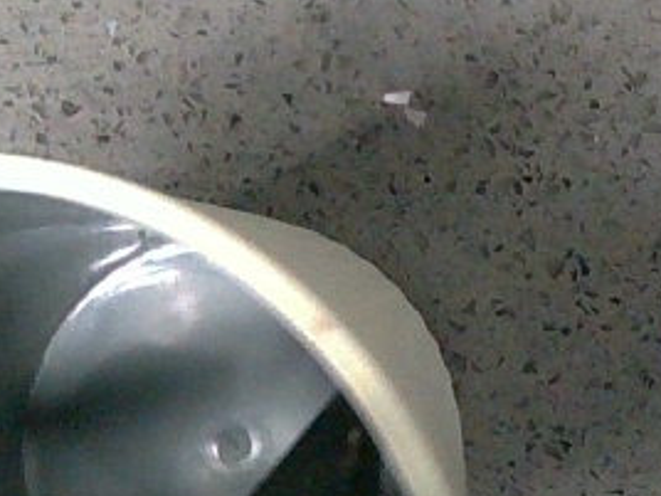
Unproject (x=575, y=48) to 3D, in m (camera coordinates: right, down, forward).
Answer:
(0.042, -0.034, 0.161)

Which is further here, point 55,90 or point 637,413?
point 55,90

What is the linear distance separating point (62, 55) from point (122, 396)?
2.41 inches

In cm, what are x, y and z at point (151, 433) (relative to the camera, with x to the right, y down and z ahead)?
(-2.8, 3.0, 16.6)

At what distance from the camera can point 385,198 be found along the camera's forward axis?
6.58 inches

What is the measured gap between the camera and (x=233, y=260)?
0.08m

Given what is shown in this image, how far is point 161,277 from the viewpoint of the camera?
16.6 cm

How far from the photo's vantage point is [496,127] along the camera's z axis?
164 millimetres

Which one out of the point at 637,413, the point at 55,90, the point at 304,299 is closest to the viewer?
the point at 304,299

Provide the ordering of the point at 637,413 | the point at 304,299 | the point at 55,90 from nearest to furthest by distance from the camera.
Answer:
1. the point at 304,299
2. the point at 637,413
3. the point at 55,90

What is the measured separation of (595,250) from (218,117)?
69 millimetres

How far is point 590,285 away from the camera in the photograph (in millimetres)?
160

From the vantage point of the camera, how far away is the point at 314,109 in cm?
17.0

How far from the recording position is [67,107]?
0.587 feet

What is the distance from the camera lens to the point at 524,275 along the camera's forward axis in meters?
0.16

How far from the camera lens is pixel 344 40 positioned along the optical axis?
0.17 metres

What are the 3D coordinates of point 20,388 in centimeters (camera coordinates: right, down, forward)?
(-4.8, 2.2, 16.4)

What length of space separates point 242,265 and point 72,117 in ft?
0.37

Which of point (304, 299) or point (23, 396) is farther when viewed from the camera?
point (23, 396)

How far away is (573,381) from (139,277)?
0.239 feet

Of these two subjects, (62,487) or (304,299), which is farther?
(62,487)

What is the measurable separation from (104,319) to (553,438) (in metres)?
0.08

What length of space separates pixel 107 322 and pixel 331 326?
9.8 centimetres
